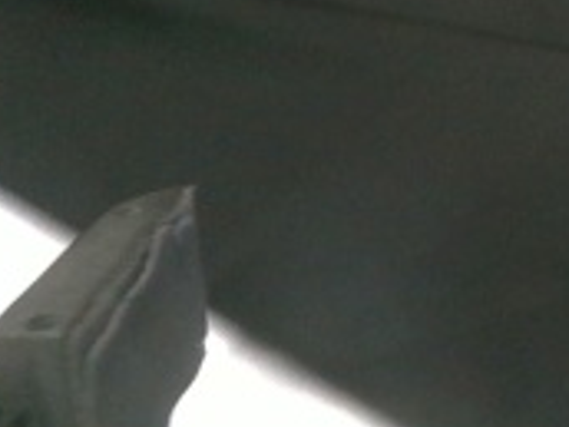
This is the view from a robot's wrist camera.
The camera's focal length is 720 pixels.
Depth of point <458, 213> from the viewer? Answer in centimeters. It's 16.6 cm away.
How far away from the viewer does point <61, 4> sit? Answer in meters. About 0.180 m.
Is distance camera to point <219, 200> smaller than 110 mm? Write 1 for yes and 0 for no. 0
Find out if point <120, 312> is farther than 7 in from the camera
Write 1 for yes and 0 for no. 0
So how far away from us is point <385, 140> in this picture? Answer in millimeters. Maybe 172 mm.
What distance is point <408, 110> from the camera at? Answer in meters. Somewhere near 0.174 m.
